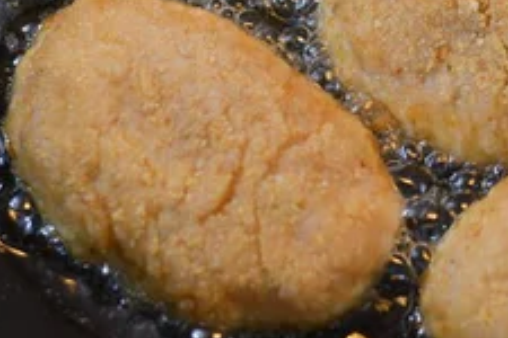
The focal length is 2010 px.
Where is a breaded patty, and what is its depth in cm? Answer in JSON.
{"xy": [197, 165], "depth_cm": 42.7}
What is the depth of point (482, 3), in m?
0.45
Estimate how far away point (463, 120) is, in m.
0.44
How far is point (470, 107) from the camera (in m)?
0.44
